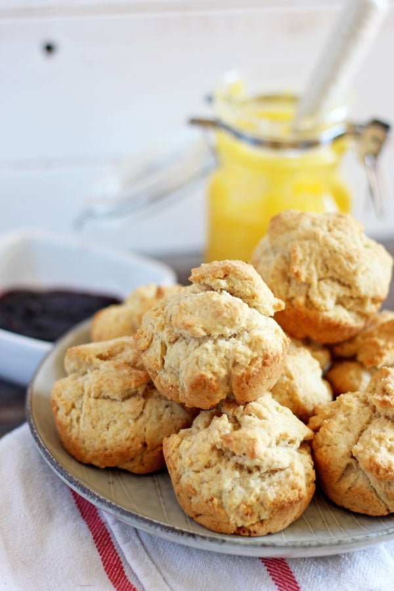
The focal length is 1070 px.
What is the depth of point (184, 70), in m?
0.798
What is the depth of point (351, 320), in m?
0.492
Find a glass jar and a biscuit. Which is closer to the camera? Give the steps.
Glass jar: at (269, 167), depth: about 63.7 cm
Biscuit: at (214, 338), depth: about 44.8 cm
Comparison: 44.8 < 63.7
Closer to the camera: biscuit
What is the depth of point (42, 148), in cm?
81.8
